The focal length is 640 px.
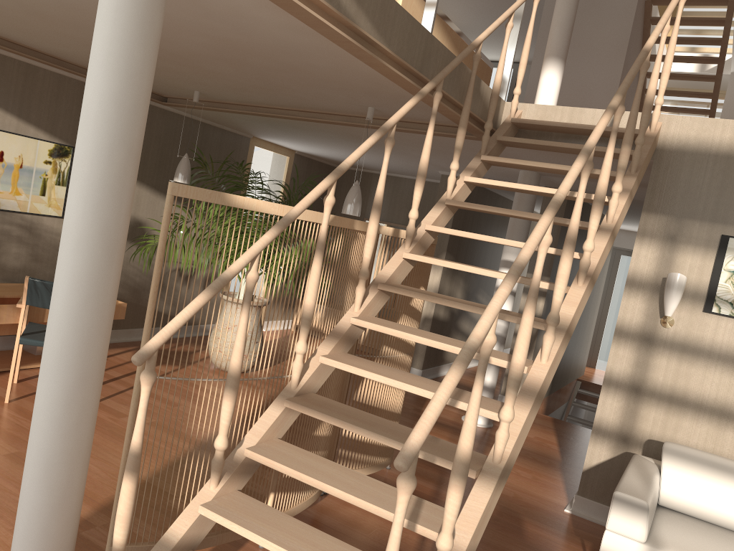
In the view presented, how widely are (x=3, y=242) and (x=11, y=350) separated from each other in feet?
2.98

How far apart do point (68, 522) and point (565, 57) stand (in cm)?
534

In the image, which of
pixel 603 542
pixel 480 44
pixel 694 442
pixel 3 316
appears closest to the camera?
pixel 603 542

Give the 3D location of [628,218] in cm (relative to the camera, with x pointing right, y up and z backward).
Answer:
(349, 76, -849)

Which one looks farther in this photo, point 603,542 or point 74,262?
point 603,542

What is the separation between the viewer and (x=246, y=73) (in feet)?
14.2

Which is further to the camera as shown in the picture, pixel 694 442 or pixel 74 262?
pixel 694 442

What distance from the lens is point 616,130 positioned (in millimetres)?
2943

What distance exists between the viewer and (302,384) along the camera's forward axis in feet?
9.10

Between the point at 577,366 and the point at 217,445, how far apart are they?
7.85 metres

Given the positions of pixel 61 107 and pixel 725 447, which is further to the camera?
pixel 61 107

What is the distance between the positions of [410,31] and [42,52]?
337cm

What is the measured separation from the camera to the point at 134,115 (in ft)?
6.72

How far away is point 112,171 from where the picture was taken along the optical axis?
203 cm

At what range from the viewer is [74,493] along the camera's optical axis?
216 centimetres

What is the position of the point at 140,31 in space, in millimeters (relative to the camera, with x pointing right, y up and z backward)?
(-717, 771, -2009)

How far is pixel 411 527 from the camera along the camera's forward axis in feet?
7.03

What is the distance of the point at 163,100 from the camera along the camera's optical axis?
6.20 m

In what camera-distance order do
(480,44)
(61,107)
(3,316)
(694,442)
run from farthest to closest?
1. (61,107)
2. (3,316)
3. (694,442)
4. (480,44)

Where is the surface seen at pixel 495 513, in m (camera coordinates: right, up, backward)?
(0.82, -1.51, -4.03)

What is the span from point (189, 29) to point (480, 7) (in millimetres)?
6997

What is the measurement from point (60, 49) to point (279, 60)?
2.13 m

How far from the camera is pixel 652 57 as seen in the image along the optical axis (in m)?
8.55
